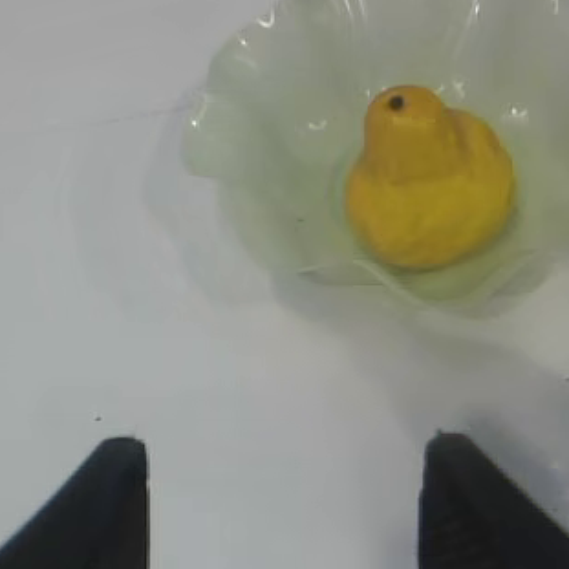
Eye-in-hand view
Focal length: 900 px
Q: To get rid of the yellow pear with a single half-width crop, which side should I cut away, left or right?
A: right
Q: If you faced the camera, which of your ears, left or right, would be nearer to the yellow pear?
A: left
